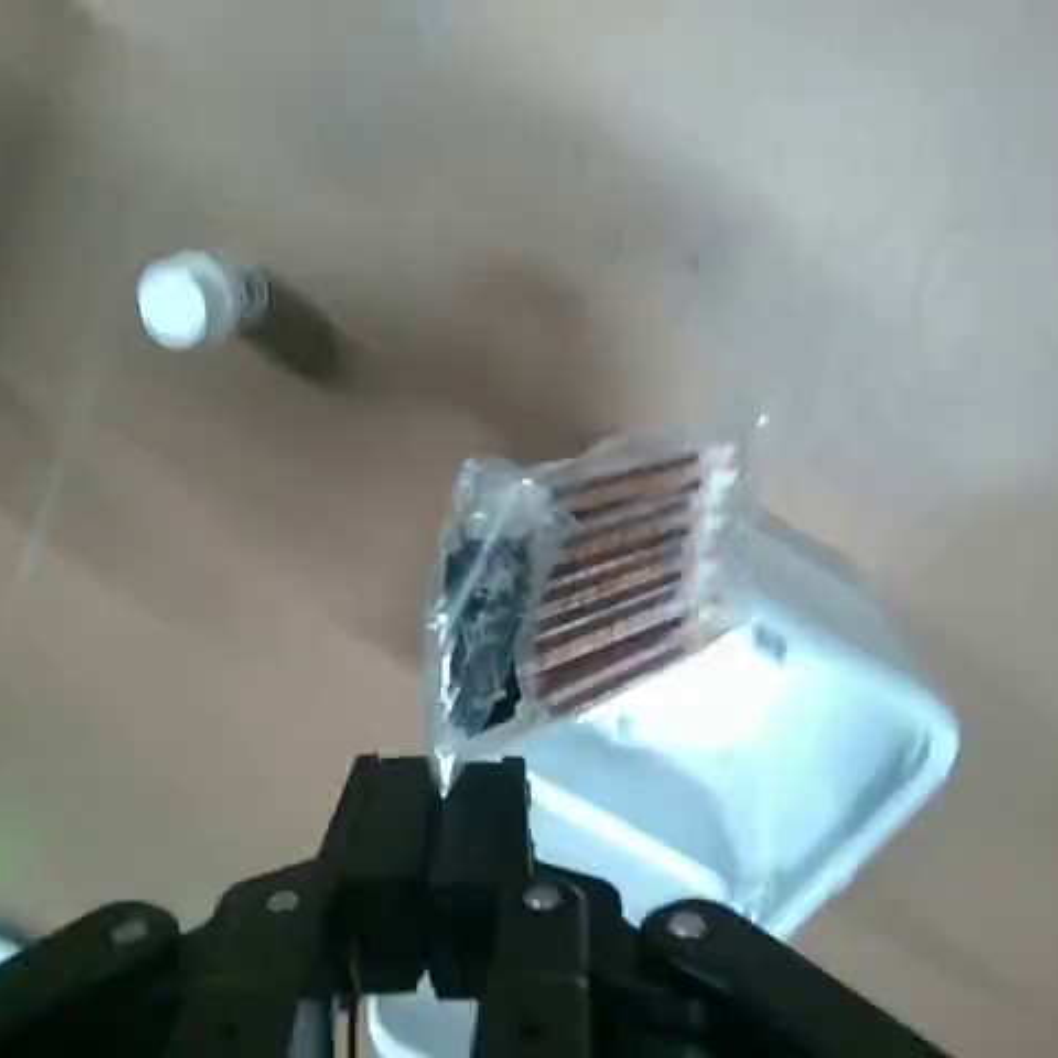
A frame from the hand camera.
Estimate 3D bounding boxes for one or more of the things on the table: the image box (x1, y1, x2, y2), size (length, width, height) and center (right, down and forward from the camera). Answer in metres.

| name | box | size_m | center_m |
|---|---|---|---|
| bottle with white cap | [139, 251, 342, 379] | [0.070, 0.035, 0.061] | [-0.120, -0.087, 0.358] |

